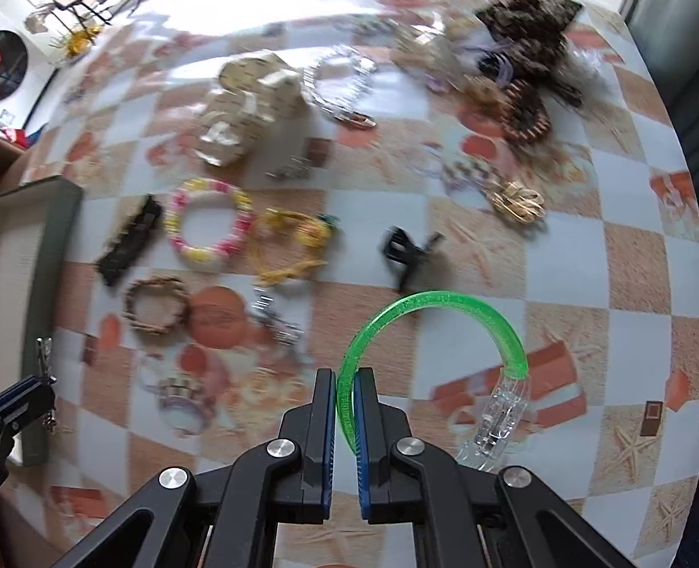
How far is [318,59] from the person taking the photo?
0.261 m

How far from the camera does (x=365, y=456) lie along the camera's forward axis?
0.078m

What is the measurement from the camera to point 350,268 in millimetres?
215

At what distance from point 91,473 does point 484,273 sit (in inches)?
13.64

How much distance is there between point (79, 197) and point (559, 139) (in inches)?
17.31

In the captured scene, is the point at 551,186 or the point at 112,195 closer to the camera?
the point at 551,186

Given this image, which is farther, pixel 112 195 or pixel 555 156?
pixel 112 195

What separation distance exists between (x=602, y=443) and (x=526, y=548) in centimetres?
18.7

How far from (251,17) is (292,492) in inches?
16.34

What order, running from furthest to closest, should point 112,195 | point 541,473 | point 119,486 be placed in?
point 112,195 > point 119,486 > point 541,473

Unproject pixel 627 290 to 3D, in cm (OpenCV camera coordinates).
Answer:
(19.2, 0.3, 18.5)

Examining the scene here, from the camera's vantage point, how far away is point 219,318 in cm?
21.9

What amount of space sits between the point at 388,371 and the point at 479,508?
5.30 inches

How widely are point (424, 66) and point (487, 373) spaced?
0.791 ft

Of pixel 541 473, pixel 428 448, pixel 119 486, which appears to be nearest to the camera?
pixel 428 448

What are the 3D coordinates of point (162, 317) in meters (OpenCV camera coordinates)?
(-0.134, 0.024, 0.225)

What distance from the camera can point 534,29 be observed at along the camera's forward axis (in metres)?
0.200

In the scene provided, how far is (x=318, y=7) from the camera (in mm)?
276

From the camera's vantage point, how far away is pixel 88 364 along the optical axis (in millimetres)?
227

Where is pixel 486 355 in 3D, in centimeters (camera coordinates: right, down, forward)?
(8.0, 4.2, 19.1)

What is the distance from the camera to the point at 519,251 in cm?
20.2

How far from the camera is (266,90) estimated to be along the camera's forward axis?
204mm

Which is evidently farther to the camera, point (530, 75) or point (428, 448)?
point (530, 75)
